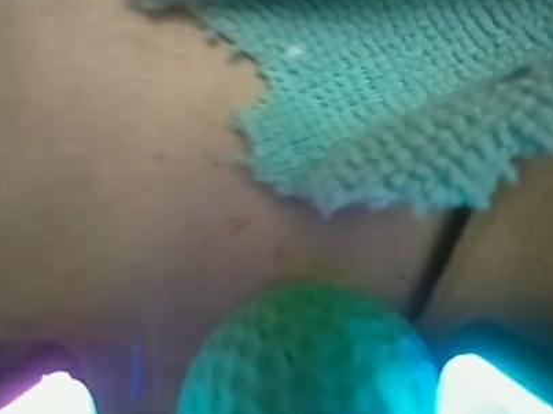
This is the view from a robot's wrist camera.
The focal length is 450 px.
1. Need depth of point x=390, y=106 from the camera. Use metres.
0.081 m
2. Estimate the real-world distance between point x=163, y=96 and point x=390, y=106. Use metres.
0.040 m
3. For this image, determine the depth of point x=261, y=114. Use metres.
0.081 m
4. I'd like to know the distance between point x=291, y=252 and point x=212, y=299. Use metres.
0.017 m
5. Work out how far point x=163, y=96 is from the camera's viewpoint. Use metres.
0.080 m
